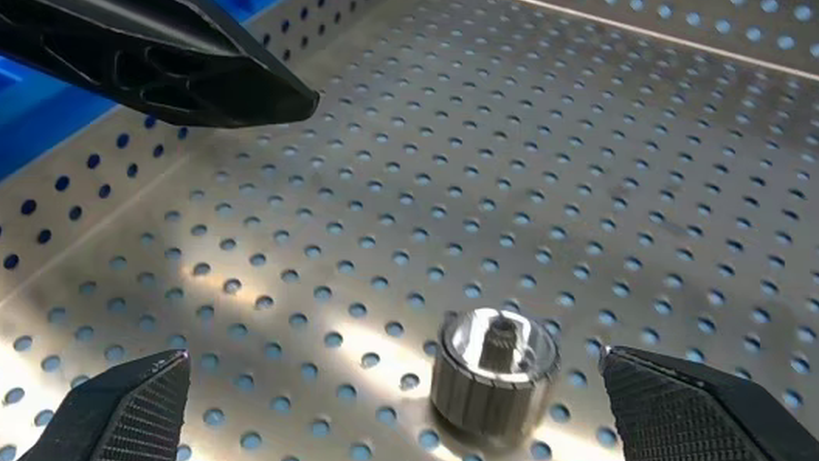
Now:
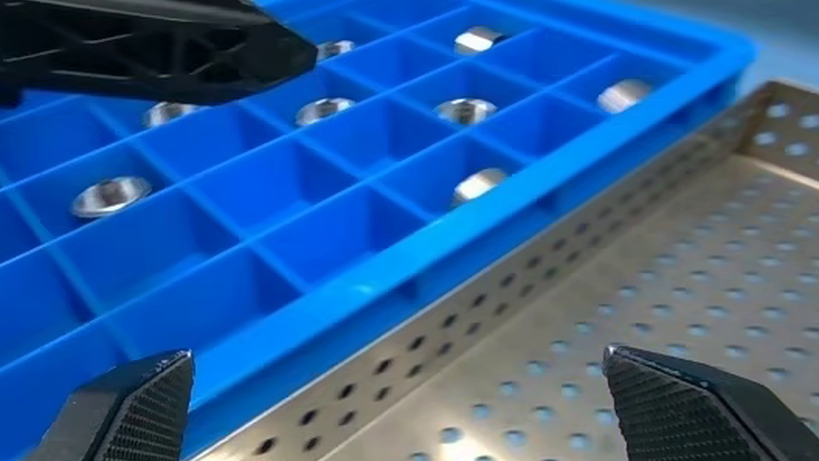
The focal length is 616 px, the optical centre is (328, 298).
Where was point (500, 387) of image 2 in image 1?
[235, 158]
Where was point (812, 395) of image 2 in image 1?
[464, 126]
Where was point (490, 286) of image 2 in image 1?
hidden
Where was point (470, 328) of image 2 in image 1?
hidden
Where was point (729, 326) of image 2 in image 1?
[411, 92]
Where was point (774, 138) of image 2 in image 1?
out of view
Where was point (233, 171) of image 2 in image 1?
out of view
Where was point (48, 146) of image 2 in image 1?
out of view
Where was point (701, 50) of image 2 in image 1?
out of view
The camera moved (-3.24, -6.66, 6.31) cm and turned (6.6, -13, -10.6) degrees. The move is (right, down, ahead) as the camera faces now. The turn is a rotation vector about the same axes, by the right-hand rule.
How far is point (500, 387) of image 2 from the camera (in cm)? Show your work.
Match in image 1: (235, 158)
Lens distortion: small
With the camera's turn undone = (235, 158) rotated by (-6.6, 13, 10.6) degrees = (396, 230)
Shift in y = 230 - 387 = -157 px
Pixels from centre = 230 - 298 = -68 px
Depth = (focal length × move down - pixels from centre × move ahead) / shift = (616 × (-6.66) - (-68) × 6.31) / (-157) = (-4102.56 - (-429.08)) / (-157) = -3673.48 / (-157) = 23.4 cm
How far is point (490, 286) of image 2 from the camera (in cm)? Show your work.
Match in image 1: hidden, so can't triangulate
Estimated depth ≈ 22.4 cm
